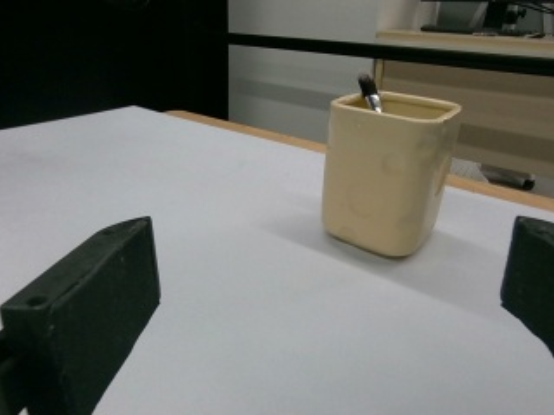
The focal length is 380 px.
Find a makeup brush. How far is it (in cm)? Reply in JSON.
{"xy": [369, 94], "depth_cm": 30.2}
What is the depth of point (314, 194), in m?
0.385
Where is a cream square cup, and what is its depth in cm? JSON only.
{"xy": [390, 147], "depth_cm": 24.5}
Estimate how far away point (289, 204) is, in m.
0.362
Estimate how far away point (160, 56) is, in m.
1.490
